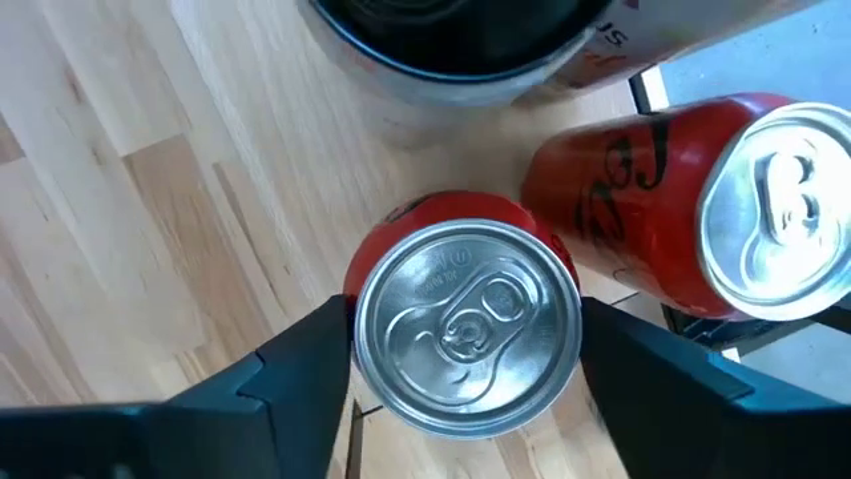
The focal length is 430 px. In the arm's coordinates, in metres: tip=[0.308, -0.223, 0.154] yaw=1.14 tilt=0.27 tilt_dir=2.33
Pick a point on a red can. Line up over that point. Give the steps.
Red can: at (464, 326)
Spot straight below the gripper: (475, 314)
Gap right in the picture ≈ -0.004 m
Gap up in the picture ≈ -0.001 m
Picture right, in the arm's axes = (cos(yaw), sin(yaw)) = (cos(1.14), sin(1.14)) = (0.418, 0.909)
Picture up, in the arm's axes = (-sin(yaw), cos(yaw)) = (-0.909, 0.418)
Move = gap right × picture right + gap up × picture up = -0.004 × (0.418, 0.909) + (-0.001) × (-0.909, 0.418) = (-0.001, -0.004) m
Goal = tip + move = (0.308, -0.223) + (-0.001, -0.004) = (0.307, -0.227) m
Length of the move = √((-0.001)² + (-0.004)²) = 0.004 m
Lined up before the move (within 0.02 m)? 0.004 < 0.02, so yes
